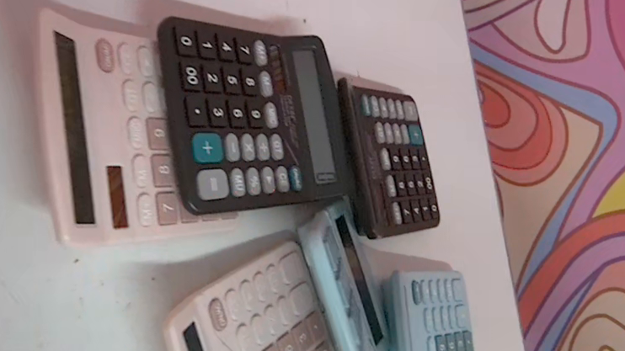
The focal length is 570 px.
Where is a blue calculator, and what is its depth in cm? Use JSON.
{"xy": [430, 328], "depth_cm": 46.5}
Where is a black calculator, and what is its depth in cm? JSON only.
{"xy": [251, 93], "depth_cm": 38.9}
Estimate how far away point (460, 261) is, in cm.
55.4
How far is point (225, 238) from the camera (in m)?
0.388
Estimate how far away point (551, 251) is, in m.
0.651
